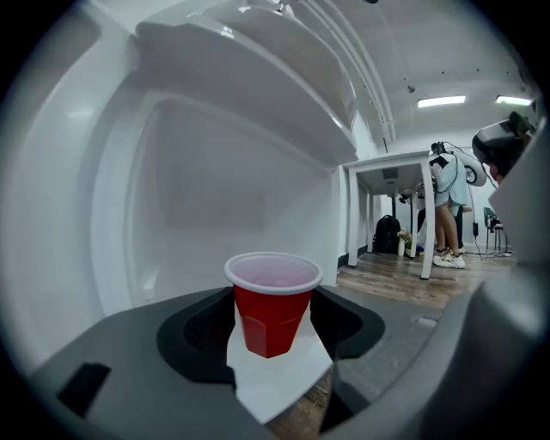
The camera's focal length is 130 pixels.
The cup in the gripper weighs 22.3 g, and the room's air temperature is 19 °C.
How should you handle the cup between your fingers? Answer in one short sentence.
Grip it gently and keep it upright so that it isn't crushed or tipped.
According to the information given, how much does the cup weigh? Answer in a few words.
22.3 g
The spot at 263,322: less than 30 millimetres from camera?
No.
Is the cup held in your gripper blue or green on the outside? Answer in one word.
Neither
Depth to the spot at 362,122, please. (in millimeters)
1753 millimetres, roughly.
Work out how far the white table near 387,164 is from the camera's viewpoint. (in millimeters)
Depth: 657 millimetres.
How far from the camera would you say the spot at 248,292 is, in millimeters?
I'd estimate 67 millimetres.
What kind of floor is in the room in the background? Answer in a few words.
A wood-look floor
